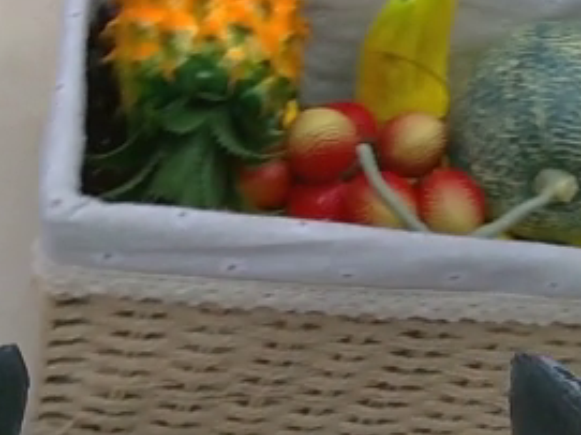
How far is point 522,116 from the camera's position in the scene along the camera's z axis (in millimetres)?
412

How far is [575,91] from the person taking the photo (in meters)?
0.405

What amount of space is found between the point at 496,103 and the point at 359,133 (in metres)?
0.075

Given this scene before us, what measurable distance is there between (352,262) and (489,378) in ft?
0.441

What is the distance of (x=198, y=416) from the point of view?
425 mm

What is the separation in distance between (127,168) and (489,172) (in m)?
0.183

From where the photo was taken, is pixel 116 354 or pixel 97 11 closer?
pixel 116 354

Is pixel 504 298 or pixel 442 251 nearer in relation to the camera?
pixel 442 251

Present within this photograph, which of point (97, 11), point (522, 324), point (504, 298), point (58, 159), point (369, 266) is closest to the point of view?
point (58, 159)

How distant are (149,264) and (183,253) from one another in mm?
14

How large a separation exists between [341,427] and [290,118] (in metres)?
0.168

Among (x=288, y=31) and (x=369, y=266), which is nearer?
(x=369, y=266)

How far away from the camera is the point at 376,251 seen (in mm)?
334

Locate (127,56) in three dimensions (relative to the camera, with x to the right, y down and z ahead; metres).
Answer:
(-0.076, -0.075, 0.395)

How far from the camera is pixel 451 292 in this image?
0.357 meters

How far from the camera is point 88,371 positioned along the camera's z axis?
0.388 metres

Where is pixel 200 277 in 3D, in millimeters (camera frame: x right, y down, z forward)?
(-35, 24, 331)

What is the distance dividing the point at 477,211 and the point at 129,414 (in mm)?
202

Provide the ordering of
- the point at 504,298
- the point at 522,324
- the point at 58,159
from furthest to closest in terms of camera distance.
1. the point at 522,324
2. the point at 504,298
3. the point at 58,159

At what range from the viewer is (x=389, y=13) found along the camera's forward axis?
0.468 meters

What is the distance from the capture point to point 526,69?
416 mm

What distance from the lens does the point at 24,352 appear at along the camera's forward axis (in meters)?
0.459

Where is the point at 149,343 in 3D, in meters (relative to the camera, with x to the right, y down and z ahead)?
(-0.063, 0.056, 0.373)
